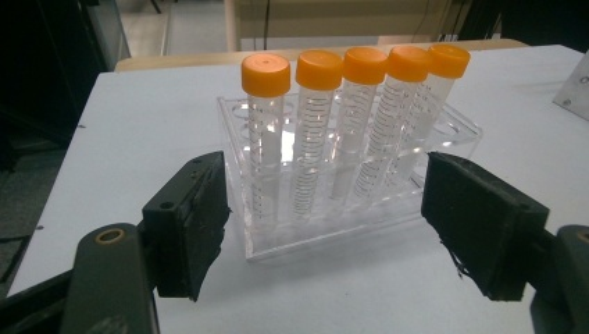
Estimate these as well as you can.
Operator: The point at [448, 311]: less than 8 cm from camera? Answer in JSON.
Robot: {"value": false}
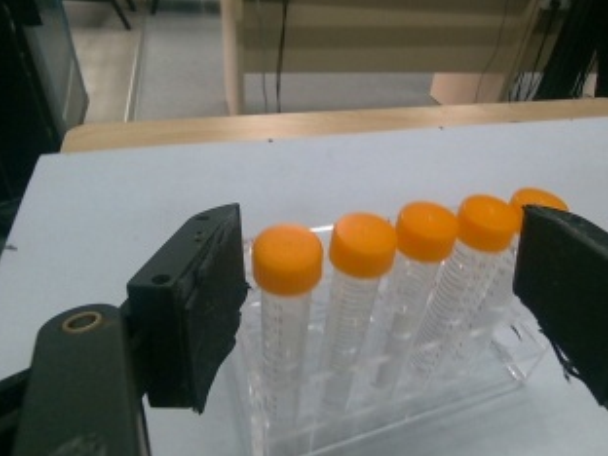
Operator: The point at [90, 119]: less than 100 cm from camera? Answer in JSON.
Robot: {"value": false}
